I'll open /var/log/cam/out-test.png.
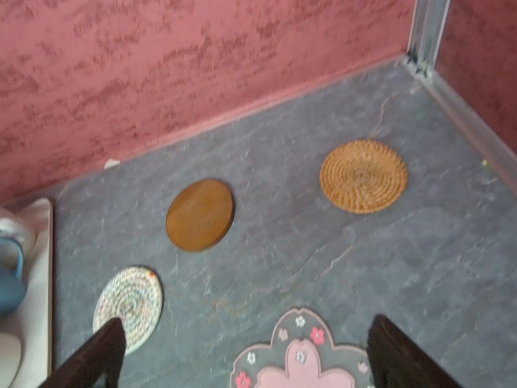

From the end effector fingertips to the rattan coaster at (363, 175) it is 0.322 m.
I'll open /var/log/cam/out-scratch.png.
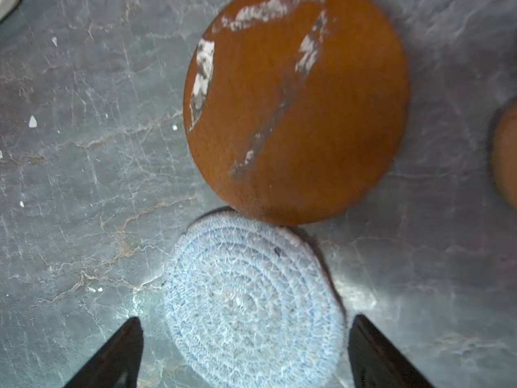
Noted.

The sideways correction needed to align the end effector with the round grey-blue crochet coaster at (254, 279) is 0.009 m to the right.
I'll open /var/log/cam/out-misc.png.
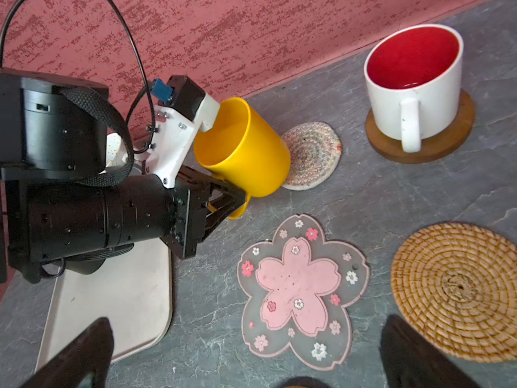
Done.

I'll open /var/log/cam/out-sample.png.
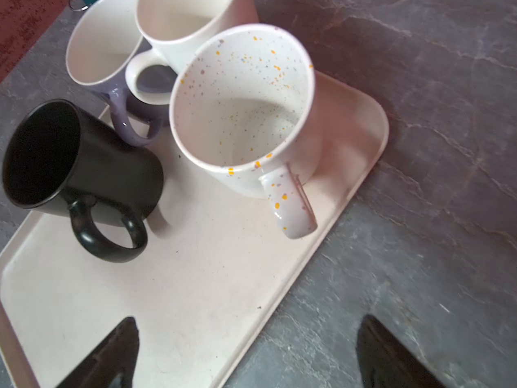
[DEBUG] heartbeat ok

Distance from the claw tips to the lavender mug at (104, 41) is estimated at 0.271 m.
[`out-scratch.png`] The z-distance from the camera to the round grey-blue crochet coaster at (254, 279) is 0.157 m.
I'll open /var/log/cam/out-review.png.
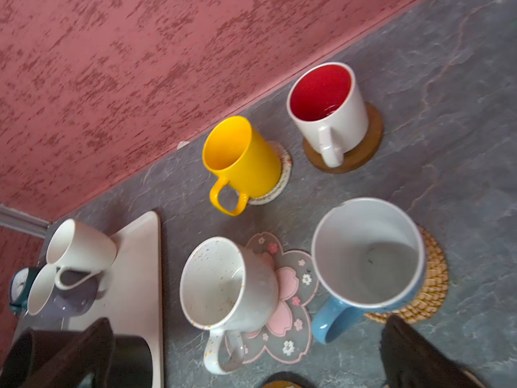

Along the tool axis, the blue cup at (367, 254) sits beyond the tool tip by 0.168 m.
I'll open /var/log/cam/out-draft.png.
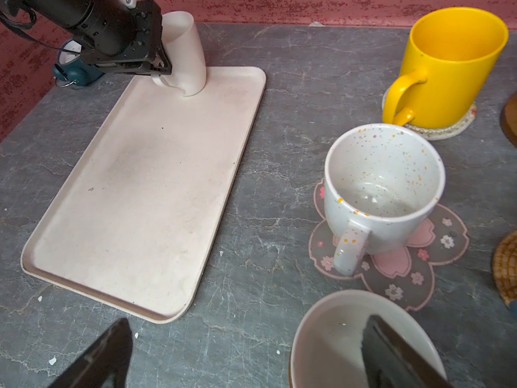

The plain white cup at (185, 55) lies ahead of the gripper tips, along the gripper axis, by 0.389 m.
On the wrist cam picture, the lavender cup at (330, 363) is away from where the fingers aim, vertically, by 0.106 m down.
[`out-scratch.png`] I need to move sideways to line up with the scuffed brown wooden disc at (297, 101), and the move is 0.028 m to the right.
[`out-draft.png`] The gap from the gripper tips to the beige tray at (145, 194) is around 0.332 m.
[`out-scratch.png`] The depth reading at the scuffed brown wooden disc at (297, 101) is 0.130 m.
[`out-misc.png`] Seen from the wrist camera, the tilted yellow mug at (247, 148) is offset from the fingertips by 0.007 m to the right.
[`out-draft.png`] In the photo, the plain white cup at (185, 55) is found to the left of the gripper.
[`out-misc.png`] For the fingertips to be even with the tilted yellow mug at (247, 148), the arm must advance 0.196 m.
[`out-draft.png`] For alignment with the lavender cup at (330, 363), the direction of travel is right.
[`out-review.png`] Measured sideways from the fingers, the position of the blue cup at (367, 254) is 0.138 m to the right.
